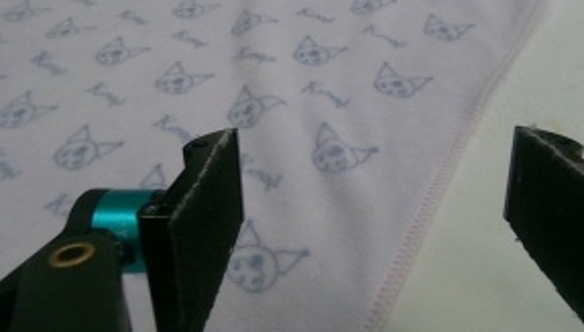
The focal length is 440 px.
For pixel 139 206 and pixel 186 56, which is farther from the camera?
pixel 186 56

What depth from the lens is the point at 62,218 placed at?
18.8 cm

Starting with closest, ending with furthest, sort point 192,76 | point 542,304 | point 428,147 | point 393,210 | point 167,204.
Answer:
point 167,204
point 542,304
point 393,210
point 428,147
point 192,76

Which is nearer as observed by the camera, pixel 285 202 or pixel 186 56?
pixel 285 202

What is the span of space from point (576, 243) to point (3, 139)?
0.245m

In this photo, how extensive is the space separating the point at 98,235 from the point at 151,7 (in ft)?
0.890

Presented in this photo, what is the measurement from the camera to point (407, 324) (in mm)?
141

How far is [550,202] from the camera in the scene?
3.27 inches

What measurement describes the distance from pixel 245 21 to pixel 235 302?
188 mm

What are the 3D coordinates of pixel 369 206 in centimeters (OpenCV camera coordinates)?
(3.1, 1.6, 17.4)

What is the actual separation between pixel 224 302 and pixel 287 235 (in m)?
0.033

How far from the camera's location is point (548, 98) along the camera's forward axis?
8.06 inches

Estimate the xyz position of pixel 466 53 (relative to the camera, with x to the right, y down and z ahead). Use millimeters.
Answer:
(97, -62, 235)

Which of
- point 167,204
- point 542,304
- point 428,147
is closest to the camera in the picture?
point 167,204

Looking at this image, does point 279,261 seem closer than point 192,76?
Yes

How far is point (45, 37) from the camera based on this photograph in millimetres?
292

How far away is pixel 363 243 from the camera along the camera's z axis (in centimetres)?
16.3

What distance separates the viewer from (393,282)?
15.2 cm

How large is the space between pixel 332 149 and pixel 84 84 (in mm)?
148

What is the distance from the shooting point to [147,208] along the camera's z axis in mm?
76

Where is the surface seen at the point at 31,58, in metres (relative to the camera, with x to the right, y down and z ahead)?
(-0.157, -0.066, 0.277)

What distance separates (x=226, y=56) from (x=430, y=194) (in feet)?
0.476

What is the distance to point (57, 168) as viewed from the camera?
0.686 ft
